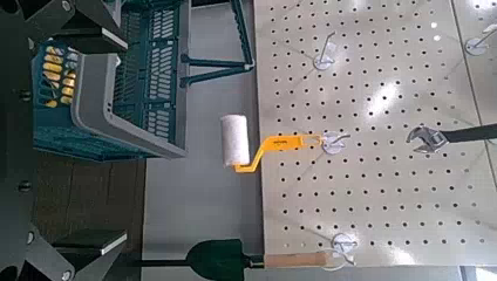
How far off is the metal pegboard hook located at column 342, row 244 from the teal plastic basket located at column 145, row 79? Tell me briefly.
Roughly 44.0 centimeters in a straight line.
